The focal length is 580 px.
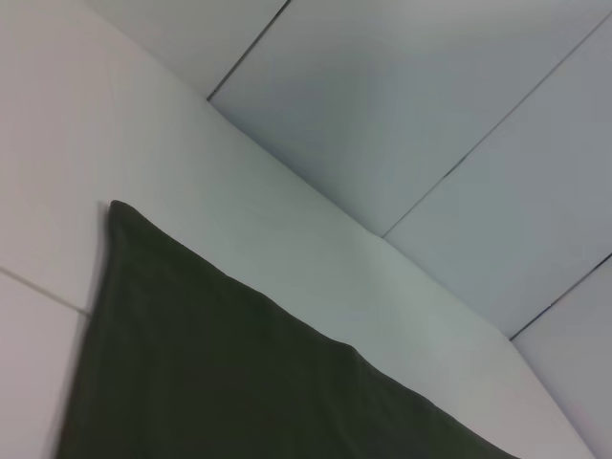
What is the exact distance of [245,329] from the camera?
0.399 meters

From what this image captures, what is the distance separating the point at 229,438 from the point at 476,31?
2.211 ft

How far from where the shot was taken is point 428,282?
0.961 metres

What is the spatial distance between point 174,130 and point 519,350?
789 mm

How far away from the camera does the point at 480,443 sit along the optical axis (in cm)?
55.6

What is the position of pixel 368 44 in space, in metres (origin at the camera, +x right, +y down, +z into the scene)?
(0.091, -0.249, 0.772)

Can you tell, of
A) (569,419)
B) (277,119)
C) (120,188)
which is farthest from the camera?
(569,419)

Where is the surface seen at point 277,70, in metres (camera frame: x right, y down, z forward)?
(-0.028, -0.214, 0.769)

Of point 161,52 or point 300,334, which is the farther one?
point 161,52

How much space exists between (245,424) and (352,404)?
0.128 metres

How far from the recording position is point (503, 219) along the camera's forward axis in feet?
3.156

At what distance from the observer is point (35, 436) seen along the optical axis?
8.90 inches

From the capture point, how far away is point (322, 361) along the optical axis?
0.446m

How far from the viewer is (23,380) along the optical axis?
0.242 m

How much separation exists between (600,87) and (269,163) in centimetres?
50.6

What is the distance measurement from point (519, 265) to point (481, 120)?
0.297 metres

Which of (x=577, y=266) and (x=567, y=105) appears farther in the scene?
(x=577, y=266)

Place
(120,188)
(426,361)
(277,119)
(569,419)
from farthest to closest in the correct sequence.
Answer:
(569,419) > (277,119) > (426,361) > (120,188)

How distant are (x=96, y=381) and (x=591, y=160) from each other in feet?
2.901

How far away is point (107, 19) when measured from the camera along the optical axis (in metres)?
0.702

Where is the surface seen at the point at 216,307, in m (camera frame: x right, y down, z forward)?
(-0.056, 0.050, 0.393)

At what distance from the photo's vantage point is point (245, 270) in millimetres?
475

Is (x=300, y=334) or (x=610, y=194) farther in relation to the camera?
(x=610, y=194)
